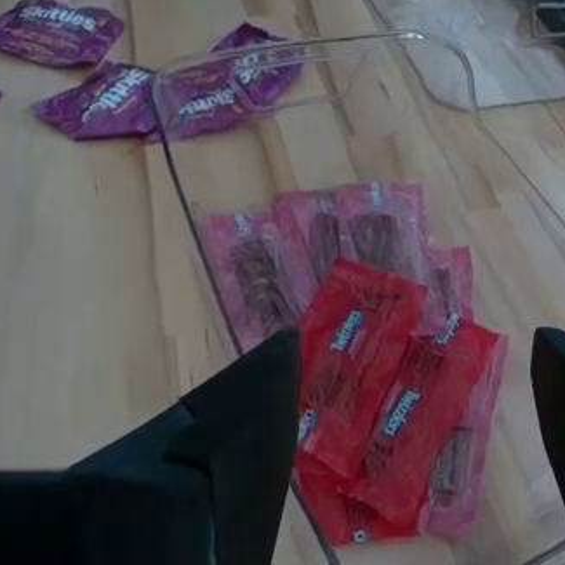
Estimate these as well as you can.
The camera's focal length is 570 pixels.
[request] In the robot's view, is the purple candy packet at pixel x=105, y=110 wider than 13 cm?
[reply] No.
[request] right or left: where does the purple candy packet at pixel x=105, y=110 have to go to get to the thin red shiny candy packet at pixel x=364, y=313?
[reply] right
